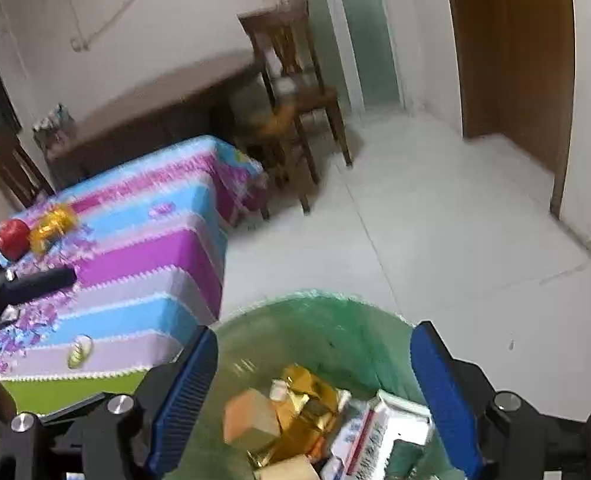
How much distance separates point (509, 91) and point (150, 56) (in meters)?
1.977

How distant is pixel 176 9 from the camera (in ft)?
5.551

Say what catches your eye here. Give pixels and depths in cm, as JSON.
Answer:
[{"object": "red apple", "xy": [14, 237], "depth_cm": 48.9}, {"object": "striped table", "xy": [148, 266], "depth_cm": 37.5}]

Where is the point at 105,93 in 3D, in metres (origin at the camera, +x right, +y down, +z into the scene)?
(-1.221, -0.925, 1.939)

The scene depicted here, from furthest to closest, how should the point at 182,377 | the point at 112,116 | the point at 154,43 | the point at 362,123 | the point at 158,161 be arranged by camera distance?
1. the point at 362,123
2. the point at 154,43
3. the point at 112,116
4. the point at 158,161
5. the point at 182,377

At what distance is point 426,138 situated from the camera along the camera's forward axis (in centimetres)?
180.9

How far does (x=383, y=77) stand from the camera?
2080 mm

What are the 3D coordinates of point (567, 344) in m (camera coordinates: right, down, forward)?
(0.732, 0.283, 0.747)

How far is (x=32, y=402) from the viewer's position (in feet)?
0.832

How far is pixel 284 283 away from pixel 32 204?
1.543 meters

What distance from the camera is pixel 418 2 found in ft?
5.381

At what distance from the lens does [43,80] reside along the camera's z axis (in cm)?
180.7

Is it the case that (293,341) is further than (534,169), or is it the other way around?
(534,169)

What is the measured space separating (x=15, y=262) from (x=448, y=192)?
4.801 ft

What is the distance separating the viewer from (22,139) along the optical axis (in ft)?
6.049

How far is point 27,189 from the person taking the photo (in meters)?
1.625

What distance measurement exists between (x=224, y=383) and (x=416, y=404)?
161mm

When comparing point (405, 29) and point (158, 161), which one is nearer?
point (158, 161)
